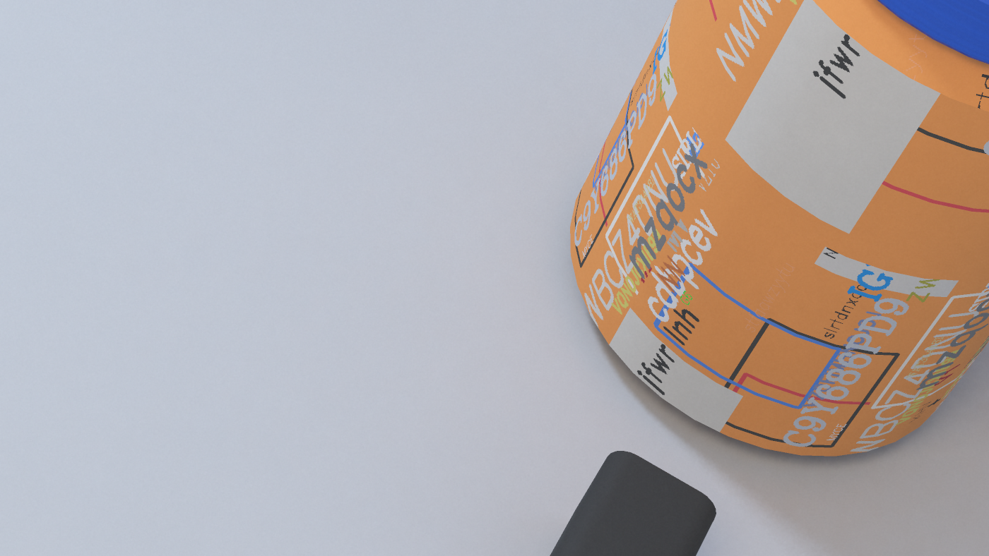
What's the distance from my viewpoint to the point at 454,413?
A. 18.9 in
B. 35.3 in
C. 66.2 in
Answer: A.
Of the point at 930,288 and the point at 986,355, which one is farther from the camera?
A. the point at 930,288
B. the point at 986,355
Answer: B.
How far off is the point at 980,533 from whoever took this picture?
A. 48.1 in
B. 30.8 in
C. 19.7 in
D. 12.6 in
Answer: C.
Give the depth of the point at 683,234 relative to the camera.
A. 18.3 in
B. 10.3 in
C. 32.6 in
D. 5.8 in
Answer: A.
